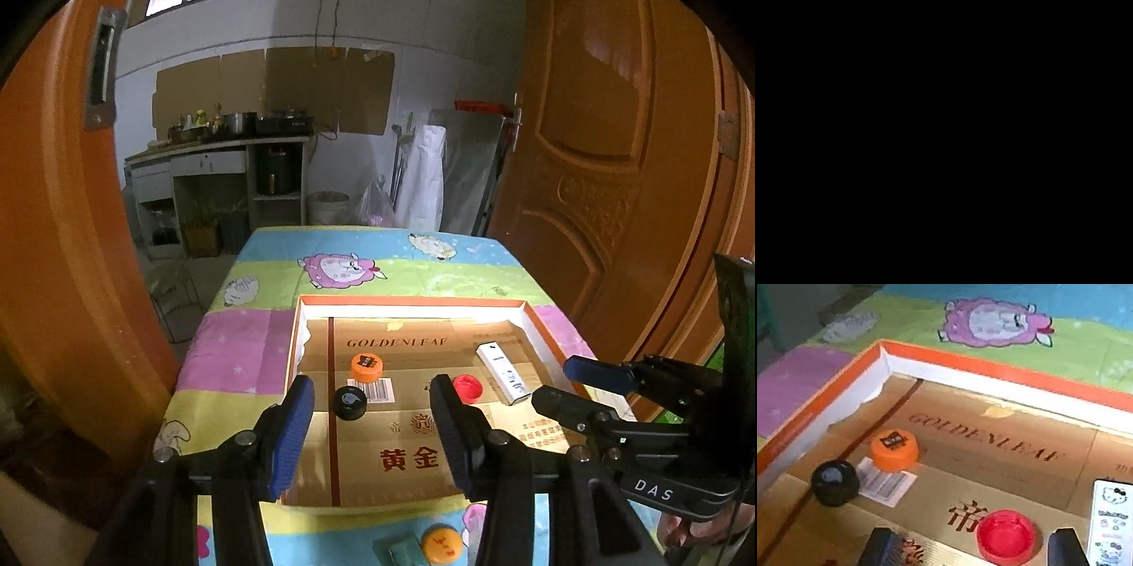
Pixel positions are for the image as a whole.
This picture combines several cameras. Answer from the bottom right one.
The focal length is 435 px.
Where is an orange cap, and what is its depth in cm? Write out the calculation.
Position in the image: (894, 449)
Endpoints: (868, 453), (919, 448)
Span in the image = sqrt((919 - 868)^2 + (453 - 448)^2) = 51 px
Real span ≈ 3.3 cm
Distance = focal length * real span / span in the image = 435 * 3.3 / 51 = 28.1 cm
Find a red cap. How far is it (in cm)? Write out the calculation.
Position in the image: (1006, 536)
Endpoints: (984, 516), (1029, 561)
Span in the image = sqrt((1029 - 984)^2 + (561 - 516)^2) = 64 px
Real span ≈ 3.4 cm
Distance = focal length * real span / span in the image = 435 * 3.4 / 64 = 23.1 cm
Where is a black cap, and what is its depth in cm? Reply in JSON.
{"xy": [836, 482], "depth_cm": 25.1}
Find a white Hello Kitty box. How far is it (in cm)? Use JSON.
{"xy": [1112, 526], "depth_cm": 22.2}
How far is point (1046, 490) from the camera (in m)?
0.260
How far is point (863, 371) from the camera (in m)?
0.338
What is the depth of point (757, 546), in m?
0.236
